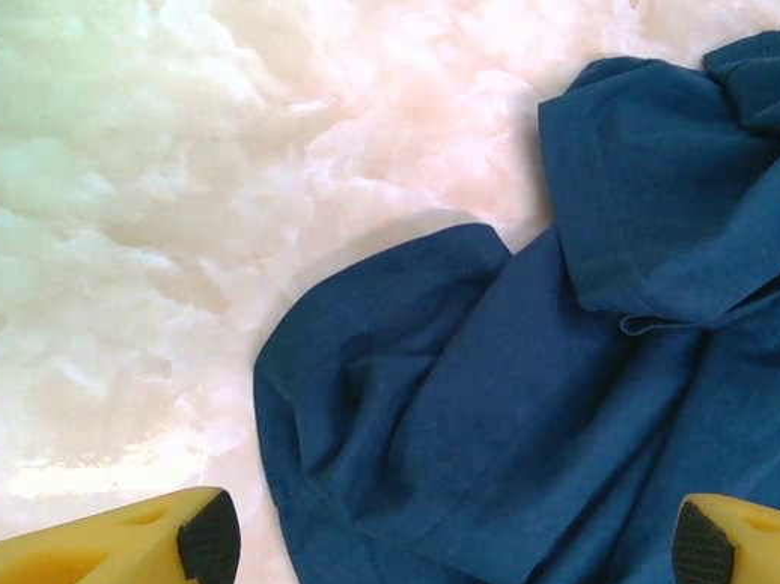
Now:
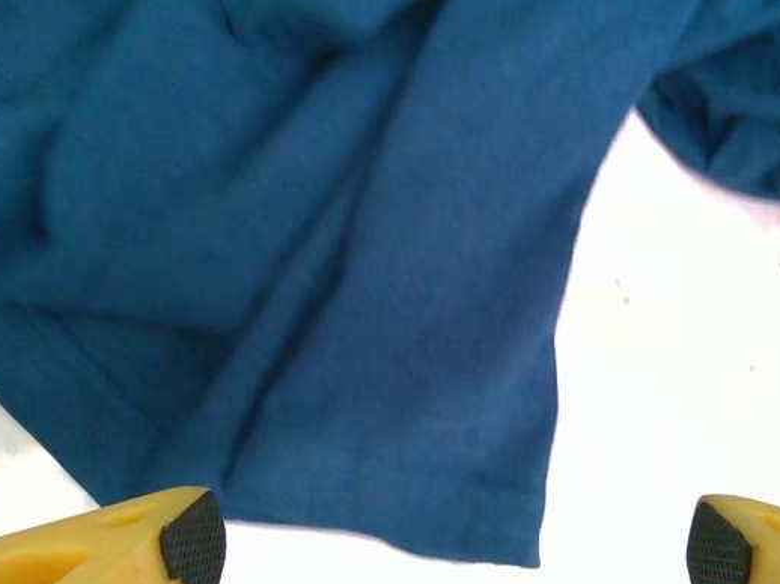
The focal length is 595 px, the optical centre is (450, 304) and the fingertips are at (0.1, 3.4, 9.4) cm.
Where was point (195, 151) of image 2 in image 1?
[514, 419]
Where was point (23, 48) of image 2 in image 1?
[402, 300]
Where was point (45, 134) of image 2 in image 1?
[412, 383]
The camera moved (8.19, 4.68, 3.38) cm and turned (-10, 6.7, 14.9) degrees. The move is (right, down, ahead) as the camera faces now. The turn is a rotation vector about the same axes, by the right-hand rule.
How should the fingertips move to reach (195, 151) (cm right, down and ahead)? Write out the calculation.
Match in image 1: (514, 419)
Lens distortion: small
With the camera's turn undone = (514, 419) rotated by (10, -6.7, -14.9) degrees = (458, 303)
Shift in x = 458 − 195 = 263 px
Pixels from centre = 458 − 450 = 8 px
Depth = (focal length × move right − pixels from centre × move ahead) ÷ shift = (595 × 8.19 − 8 × 3.38) ÷ 263 = (4873.05 − 27.04) ÷ 263 = 4846.01 ÷ 263 = 18.4 cm
Right of the camera = (x − centre x) × depth ÷ focal length = (195 − 450) × 18.4 ÷ 595 = -7.9 cm
Down from the camera = (y − centre y) × depth ÷ focal length = (151 − 304) × 18.4 ÷ 595 = -4.7 cm
Offset = (right, down, depth) − fingertips = (-7.9, -4.7, 18.4) − (0.1, 3.4, 9.4) = (-8.0, -8.1, 9.0) cm
Would the fingertips close on that exact spot? no
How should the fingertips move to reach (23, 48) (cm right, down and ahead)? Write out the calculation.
Match in image 1: (402, 300)
Lens distortion: small
With the camera's turn undone = (402, 300) rotated by (10, -6.7, -14.9) degrees = (317, 217)
Shift in x = 317 − 23 = 294 px
Pixels from centre = 317 − 450 = -133 px
Depth = (focal length × move right − pixels from centre × move ahead) ÷ shift = (595 × 8.19 − (-133) × 3.38) ÷ 294 = (4873.05 − (-449.54)) ÷ 294 = 5322.59 ÷ 294 = 18.1 cm
Right of the camera ≈ -13.2 cm
Down from the camera ≈ -7.9 cm
Offset = (right, down, depth) − fingertips = (-13.2, -7.9, 18.1) − (0.1, 3.4, 9.4) = (-13.3, -11.3, 8.7) cm
Would the fingertips close on that exact spot? no
